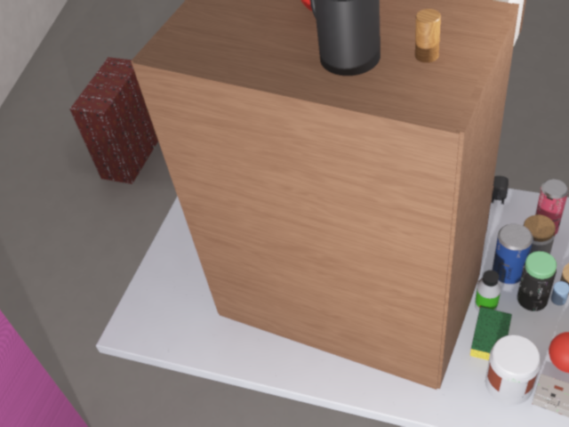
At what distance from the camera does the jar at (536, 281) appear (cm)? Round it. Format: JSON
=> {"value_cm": 134}
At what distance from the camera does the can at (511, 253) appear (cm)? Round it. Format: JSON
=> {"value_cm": 139}
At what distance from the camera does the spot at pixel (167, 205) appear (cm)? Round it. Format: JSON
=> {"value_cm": 274}
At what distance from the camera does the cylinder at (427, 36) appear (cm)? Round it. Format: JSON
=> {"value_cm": 91}
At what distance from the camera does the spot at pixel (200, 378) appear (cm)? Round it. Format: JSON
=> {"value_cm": 224}
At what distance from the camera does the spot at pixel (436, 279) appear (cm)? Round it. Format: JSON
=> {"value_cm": 108}
